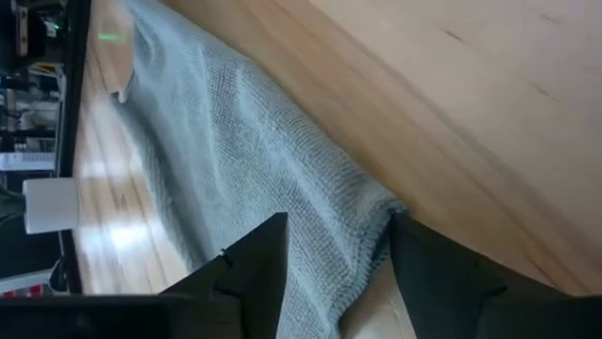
camera distance: the point at (218, 289) less than the point at (94, 174)?
[A] No [B] Yes
B
Work out how far the point at (562, 36) is from the camera's viewpoint.
[A] 2.5 cm [B] 1.4 cm [C] 7.9 cm [D] 4.4 cm
C
What depth would a depth sensor at the camera report for the point at (254, 208)?
[A] 16.1 cm [B] 27.7 cm
A
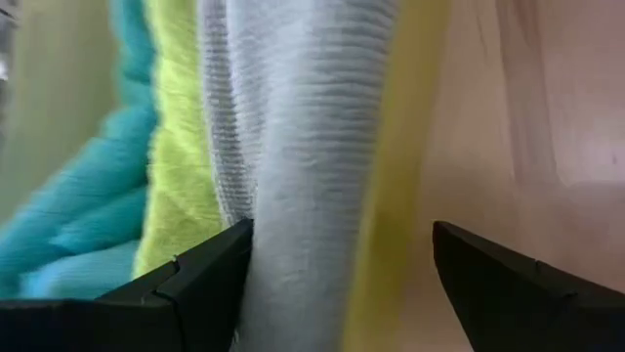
camera distance: the point at (432, 125) less than the point at (602, 172)?
[A] No [B] Yes
A
Work out how far the point at (433, 166) is from the camera's viewpoint.
[A] 6.8 cm [B] 13.0 cm [C] 3.5 cm
B
What depth would a depth sensor at the camera report for the point at (273, 261)?
[A] 17.3 cm [B] 8.0 cm [C] 37.5 cm [D] 3.7 cm
B
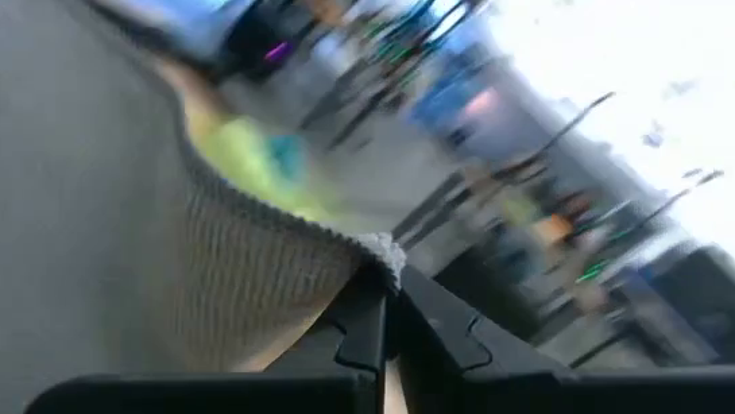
camera distance: the point at (281, 74) less than the point at (302, 189)?
[A] No [B] Yes
A
Work out how far the point at (363, 33) is from the camera's viewpoint.
[A] 371.6 cm [B] 592.0 cm [C] 233.3 cm [D] 146.4 cm
A
What depth would a depth sensor at the camera report for the point at (426, 147)?
[A] 377.6 cm [B] 200.8 cm
A
